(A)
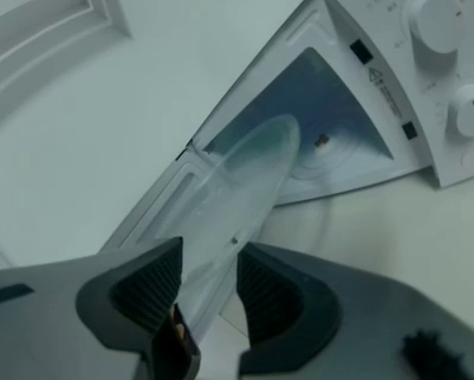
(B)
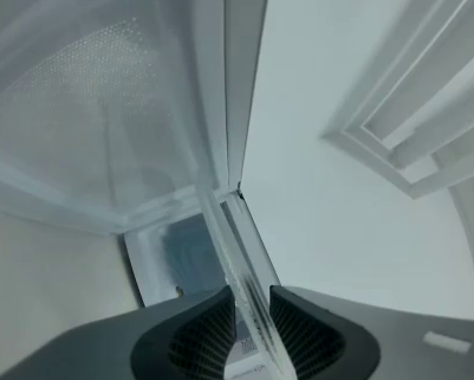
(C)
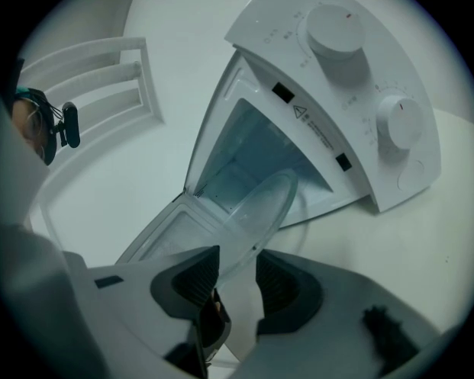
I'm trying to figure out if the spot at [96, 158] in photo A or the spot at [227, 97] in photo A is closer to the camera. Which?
The spot at [227, 97] in photo A
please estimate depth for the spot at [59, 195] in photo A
37.9 centimetres
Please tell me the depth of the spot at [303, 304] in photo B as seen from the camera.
6.8 centimetres
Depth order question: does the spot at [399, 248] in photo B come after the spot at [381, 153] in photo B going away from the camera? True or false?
False
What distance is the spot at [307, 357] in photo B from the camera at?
5.8 centimetres
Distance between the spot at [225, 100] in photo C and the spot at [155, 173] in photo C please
59.2 centimetres
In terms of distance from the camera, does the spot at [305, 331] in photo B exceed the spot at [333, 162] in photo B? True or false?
False
